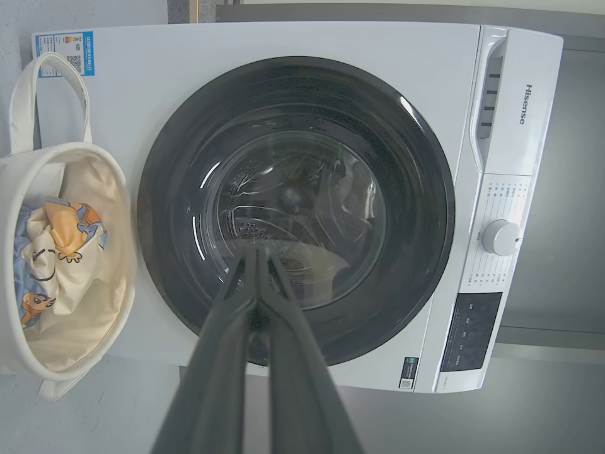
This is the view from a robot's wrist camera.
Is the camera closer to the point at column 151, row 379 than to the point at column 65, row 220? Reply YES or NO.
Answer:
NO.
Which is at a greater distance from the camera, the point at column 61, row 115 or the point at column 79, row 228?
Answer:
The point at column 61, row 115.
depth of the point at column 50, row 349
Give it in m. Round it.
Answer:
0.39m.
